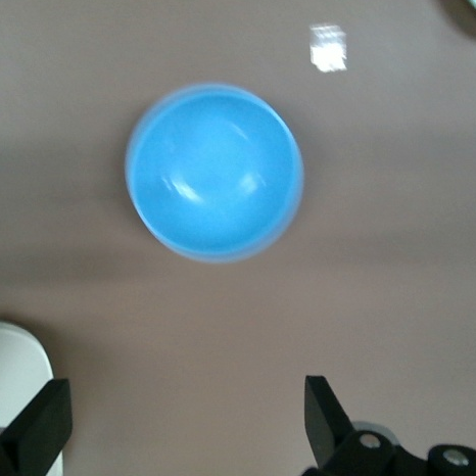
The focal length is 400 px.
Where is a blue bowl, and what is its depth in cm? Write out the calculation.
Pixel: (215, 161)
Endpoints: (138, 211), (292, 134)
Span in the image = √((292 − 138)² + (211 − 134)²) = 172 px
Physical span ≈ 13.6 cm
Distance = focal length × physical span / span in the image = 400 × 13.6 / 172 = 31.6 cm
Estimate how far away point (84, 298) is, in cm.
39.8
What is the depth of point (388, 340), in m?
0.44
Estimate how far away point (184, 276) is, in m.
0.40
